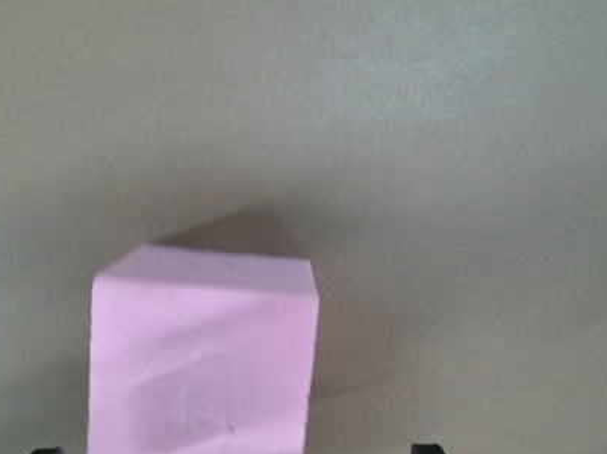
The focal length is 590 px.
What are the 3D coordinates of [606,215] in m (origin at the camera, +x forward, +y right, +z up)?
(0.220, 0.112, 0.004)

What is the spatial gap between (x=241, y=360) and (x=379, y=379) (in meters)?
0.080

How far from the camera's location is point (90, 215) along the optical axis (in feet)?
0.702

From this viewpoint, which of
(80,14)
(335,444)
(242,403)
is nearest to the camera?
(242,403)

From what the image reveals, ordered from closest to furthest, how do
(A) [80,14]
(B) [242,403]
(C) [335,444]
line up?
1. (B) [242,403]
2. (A) [80,14]
3. (C) [335,444]

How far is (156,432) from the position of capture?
16.5 cm

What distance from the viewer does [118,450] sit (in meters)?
0.165

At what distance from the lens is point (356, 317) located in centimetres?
22.2

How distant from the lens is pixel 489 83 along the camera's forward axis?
214 mm

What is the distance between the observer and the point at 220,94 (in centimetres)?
21.1

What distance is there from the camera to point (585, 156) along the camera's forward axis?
21.8 cm

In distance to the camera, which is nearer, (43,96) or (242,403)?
(242,403)

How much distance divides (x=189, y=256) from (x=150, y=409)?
58mm

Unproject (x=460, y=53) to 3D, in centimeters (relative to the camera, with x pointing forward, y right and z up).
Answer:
(21.2, 5.6, 6.2)

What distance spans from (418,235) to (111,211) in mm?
114

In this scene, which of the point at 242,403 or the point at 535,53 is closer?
the point at 242,403

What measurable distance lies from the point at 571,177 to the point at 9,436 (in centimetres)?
23.6

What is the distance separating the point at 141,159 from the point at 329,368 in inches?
4.15

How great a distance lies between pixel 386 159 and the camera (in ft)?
0.707

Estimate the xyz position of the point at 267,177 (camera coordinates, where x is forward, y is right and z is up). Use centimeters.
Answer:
(21.5, -1.3, 1.8)

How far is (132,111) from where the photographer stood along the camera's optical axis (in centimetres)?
21.0

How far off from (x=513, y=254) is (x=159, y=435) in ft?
0.462
